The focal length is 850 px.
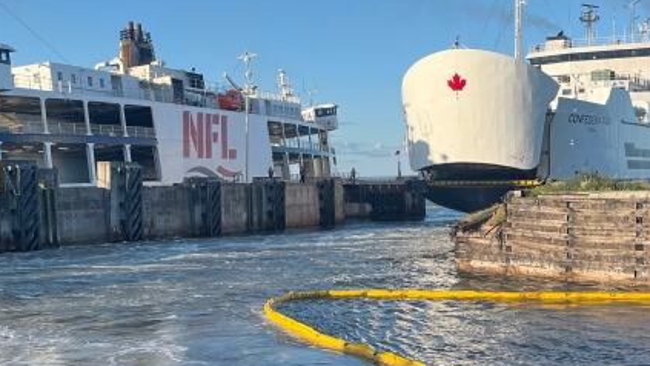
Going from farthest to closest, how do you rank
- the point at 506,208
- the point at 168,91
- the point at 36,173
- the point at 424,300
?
the point at 168,91 → the point at 36,173 → the point at 506,208 → the point at 424,300

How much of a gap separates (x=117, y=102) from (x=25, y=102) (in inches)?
225

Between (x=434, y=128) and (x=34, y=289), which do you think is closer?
(x=34, y=289)

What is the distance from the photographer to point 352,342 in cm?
1600

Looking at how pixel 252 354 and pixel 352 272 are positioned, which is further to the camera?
pixel 352 272

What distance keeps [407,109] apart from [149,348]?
33911 millimetres

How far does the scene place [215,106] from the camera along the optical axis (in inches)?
2379

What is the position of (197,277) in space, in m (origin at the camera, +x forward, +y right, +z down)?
(27.50, -4.17, 3.08)

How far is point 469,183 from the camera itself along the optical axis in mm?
46560

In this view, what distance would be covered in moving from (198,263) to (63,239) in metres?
11.2

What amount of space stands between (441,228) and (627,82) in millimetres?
17695

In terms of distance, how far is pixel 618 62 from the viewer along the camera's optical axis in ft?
210

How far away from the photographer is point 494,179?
46.4 m

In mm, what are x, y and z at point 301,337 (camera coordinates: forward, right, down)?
(16353, -463, 2930)

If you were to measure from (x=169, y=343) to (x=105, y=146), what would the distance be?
38364mm

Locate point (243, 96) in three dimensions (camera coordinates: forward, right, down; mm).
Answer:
(63133, -6135, -6528)

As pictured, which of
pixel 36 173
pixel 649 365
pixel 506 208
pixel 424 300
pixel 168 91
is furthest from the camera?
pixel 168 91

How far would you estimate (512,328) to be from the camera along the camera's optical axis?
57.2 ft

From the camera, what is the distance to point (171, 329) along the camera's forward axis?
17.3m

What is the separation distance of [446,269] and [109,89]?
2799 centimetres

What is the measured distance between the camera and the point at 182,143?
54.8 metres

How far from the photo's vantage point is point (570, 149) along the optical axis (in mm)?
48875

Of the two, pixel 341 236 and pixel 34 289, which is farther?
pixel 341 236
